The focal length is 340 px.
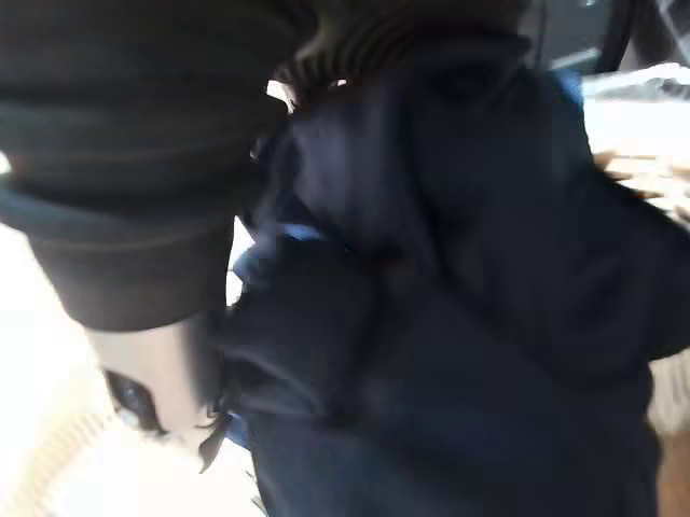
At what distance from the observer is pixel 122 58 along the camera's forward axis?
6.8cm

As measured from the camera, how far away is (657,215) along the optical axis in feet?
0.426

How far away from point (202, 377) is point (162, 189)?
2.02 inches

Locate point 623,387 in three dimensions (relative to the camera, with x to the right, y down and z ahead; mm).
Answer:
(110, 42, 127)

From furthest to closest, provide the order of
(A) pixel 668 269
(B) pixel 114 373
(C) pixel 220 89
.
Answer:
(A) pixel 668 269, (B) pixel 114 373, (C) pixel 220 89

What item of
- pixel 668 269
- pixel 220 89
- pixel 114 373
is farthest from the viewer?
pixel 668 269

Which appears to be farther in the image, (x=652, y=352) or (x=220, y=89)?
(x=652, y=352)

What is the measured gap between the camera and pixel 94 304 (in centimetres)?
7.7

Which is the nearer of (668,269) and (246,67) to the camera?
(246,67)

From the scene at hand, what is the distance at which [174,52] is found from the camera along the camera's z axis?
73 mm

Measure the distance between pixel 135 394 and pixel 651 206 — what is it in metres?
0.192

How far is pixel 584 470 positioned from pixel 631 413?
0.034 metres

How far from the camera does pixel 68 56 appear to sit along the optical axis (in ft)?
0.202

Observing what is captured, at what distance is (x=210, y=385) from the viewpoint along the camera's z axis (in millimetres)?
94

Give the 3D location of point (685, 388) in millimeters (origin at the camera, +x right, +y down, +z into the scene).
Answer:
(177, 57, 167)

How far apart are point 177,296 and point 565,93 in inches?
6.07

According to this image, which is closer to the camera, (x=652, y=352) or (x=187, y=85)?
(x=187, y=85)

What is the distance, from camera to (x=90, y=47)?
65mm

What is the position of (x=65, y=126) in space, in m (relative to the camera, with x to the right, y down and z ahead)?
(-0.043, -0.024, 0.056)

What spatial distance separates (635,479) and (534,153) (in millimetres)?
125

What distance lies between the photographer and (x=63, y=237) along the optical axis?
65 mm

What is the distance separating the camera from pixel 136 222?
0.218 feet
